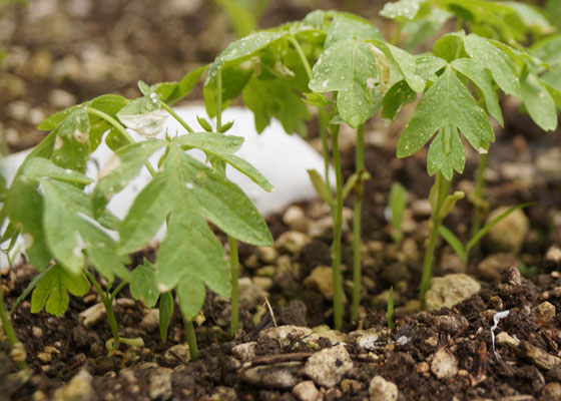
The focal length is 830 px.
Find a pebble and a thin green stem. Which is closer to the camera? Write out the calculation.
Pebble: at (273, 375), depth ≈ 25.4 cm
Thin green stem: at (338, 237), depth ≈ 30.3 cm
Comparison: 25.4 < 30.3
Closer: pebble
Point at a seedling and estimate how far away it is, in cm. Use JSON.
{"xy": [396, 211], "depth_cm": 36.9}
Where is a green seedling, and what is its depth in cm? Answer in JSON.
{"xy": [474, 238], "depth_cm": 31.3}
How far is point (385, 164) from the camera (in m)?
0.439
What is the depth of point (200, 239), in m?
0.239
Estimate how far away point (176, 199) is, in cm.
24.0
